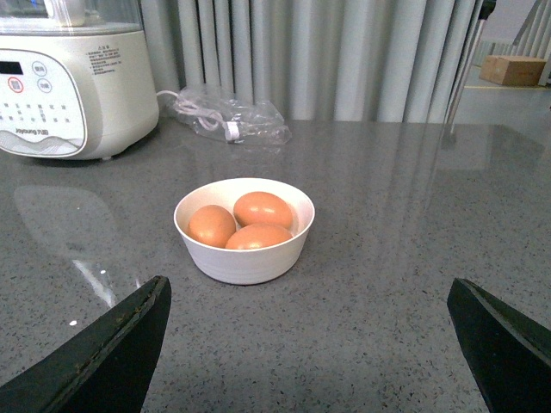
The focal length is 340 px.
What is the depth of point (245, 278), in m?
0.268
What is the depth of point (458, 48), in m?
0.617
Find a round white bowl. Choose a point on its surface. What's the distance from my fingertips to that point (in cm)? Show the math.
Where the fingertips would meet: at (303, 287), depth ≈ 10.0 cm
Round white bowl: at (245, 267), depth ≈ 25.6 cm
Ahead = object depth - fingertip depth = 25.6 - 10.0 = 15.6 cm
Right of the fingertips ≈ -3.1 cm
Down from the fingertips ≈ 2.0 cm
Straight-line distance = sqrt(ahead^2 + right^2 + down^2) = sqrt(15.6^2 + (-3.1)^2 + 2.0^2) = 16.0 cm
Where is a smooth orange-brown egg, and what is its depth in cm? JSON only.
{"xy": [255, 236], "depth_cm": 26.6}
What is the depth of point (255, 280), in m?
0.270
